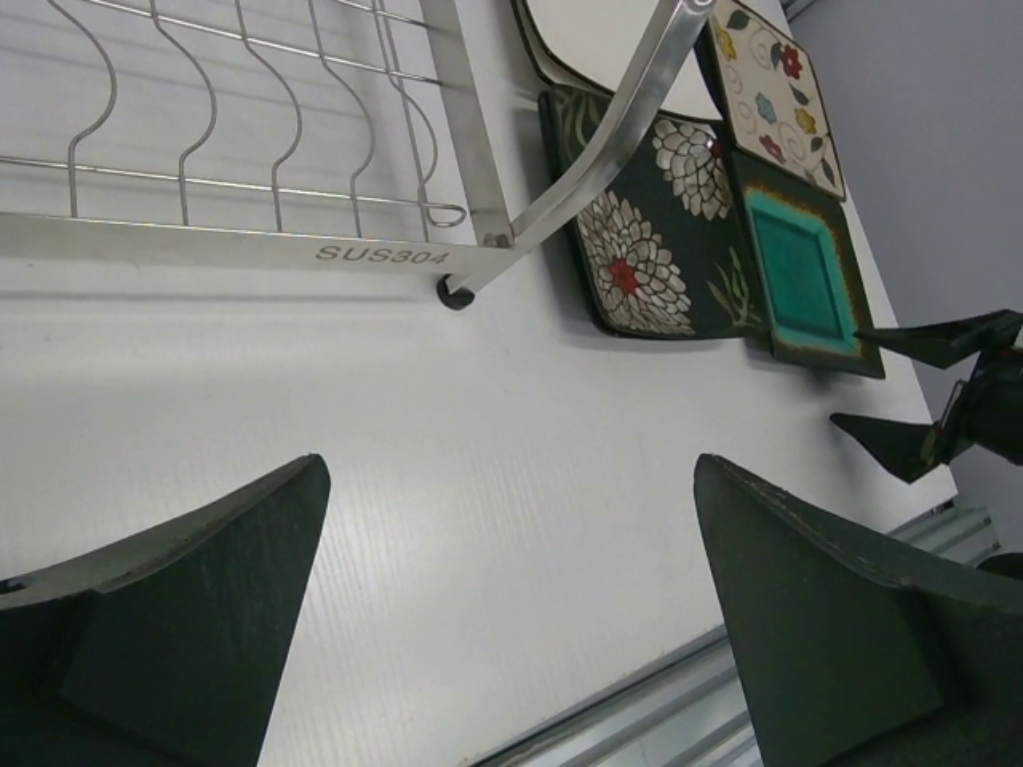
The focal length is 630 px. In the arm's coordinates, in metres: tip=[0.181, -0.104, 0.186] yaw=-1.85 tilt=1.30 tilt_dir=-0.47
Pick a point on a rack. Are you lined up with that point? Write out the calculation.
Rack: pixel (250, 135)
Where the gripper would land if lowered straight down: (294, 541)
Offset right in the picture ≈ -0.050 m
Offset up in the picture ≈ 0.208 m
Picture right, in the arm's axes = (cos(yaw), sin(yaw)) = (cos(-1.85), sin(-1.85)) = (-0.276, -0.961)
Picture up, in the arm's axes = (-sin(yaw), cos(yaw)) = (0.961, -0.276)
Move = offset right * picture right + offset up * picture up = -0.050 * (-0.276, -0.961) + 0.208 * (0.961, -0.276) = (0.214, -0.009) m
Goal = tip + move = (0.181, -0.104) + (0.214, -0.009) = (0.395, -0.113) m
Distance to move = sqrt(0.214^2 + (-0.009)^2) = 0.214 m
Lined up (within 0.02 m)? 0.214 >= 0.02, so no
